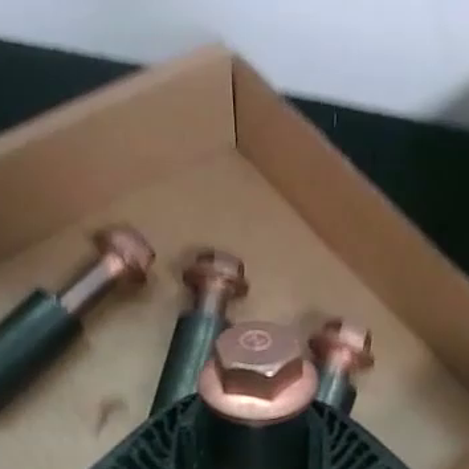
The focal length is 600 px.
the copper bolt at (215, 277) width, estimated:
0.020 metres.
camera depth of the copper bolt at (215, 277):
0.192 metres.
